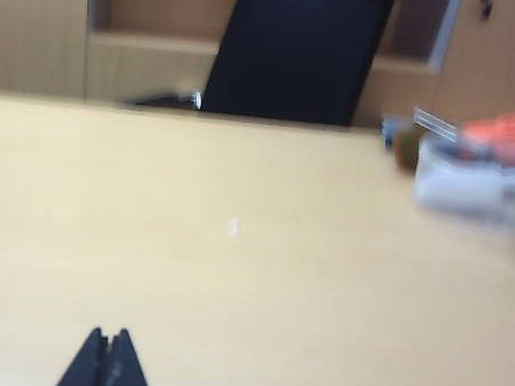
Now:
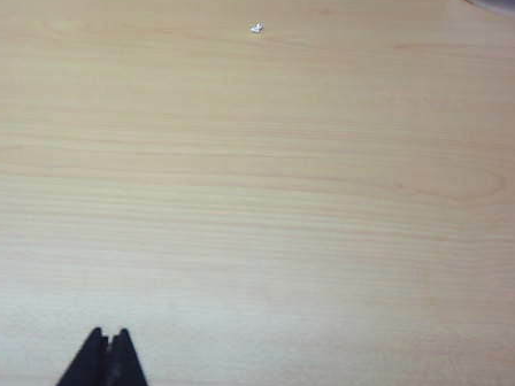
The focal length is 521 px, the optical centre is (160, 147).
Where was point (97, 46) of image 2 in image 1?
[91, 244]
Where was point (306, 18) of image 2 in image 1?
[278, 224]
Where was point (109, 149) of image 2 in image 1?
hidden
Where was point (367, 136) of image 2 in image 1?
[328, 355]
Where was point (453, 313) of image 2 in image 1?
out of view
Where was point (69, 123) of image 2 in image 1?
[60, 328]
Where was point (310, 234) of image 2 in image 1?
out of view
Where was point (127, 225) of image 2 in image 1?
out of view
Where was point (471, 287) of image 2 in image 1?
out of view
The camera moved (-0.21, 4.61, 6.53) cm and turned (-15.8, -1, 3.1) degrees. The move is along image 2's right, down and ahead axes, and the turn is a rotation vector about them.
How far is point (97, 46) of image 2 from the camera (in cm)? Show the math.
Match in image 1: (91, 244)
Lens distortion: small
Without the rotation = (91, 244) rotated by (15.8, 1, -3.1) degrees = (103, 102)
Shift in y = 102 - 46 = 56 px
Pixels from centre = 102 - 147 = -45 px
Depth = (focal length * move down - pixels from centre * move ahead) / shift = (521 * 4.61 - (-45) * 6.53) / 56 = (2401.81 - (-293.85)) / 56 = 2695.66 / 56 = 48.1 cm
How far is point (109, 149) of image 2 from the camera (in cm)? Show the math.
Match in image 1: hidden, so can't triangulate
Depth ≈ 34.7 cm
